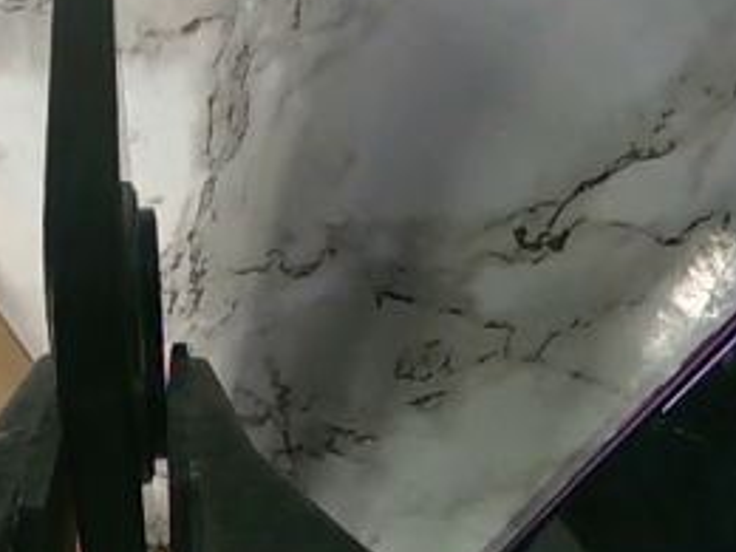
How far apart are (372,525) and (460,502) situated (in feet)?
0.083

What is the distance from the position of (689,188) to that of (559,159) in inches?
0.76

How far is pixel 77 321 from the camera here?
0.107 meters

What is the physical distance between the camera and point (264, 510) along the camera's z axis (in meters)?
0.092

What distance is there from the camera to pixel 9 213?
0.276 metres

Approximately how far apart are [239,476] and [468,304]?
0.095m

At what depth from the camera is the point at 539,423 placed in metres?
0.189

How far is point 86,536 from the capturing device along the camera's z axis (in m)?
0.121

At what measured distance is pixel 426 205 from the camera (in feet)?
0.618

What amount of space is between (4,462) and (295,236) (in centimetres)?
11.5

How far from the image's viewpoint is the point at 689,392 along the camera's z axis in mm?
158

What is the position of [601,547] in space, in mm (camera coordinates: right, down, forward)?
(34, 41, 178)

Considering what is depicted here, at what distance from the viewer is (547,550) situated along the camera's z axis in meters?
0.186

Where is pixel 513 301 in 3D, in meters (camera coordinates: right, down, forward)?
(0.022, 0.004, 0.184)

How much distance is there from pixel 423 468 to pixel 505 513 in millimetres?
17

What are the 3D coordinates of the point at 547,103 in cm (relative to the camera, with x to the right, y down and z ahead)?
(2.5, -2.5, 16.8)

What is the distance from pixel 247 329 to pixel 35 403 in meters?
0.110

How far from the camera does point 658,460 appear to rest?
0.165 m
